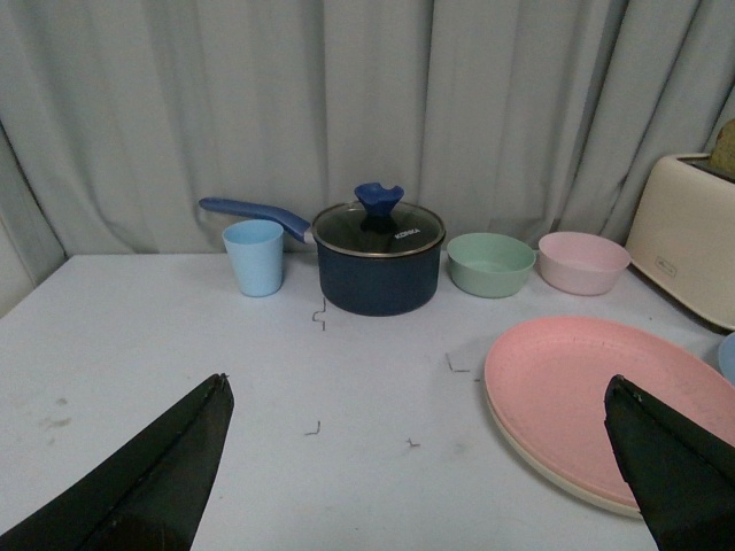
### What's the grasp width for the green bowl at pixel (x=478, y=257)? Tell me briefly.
Around 11.3 cm across.

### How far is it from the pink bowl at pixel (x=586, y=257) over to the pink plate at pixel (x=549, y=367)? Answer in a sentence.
It comes to 27.2 cm.

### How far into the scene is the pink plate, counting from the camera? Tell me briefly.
Around 46.8 cm.

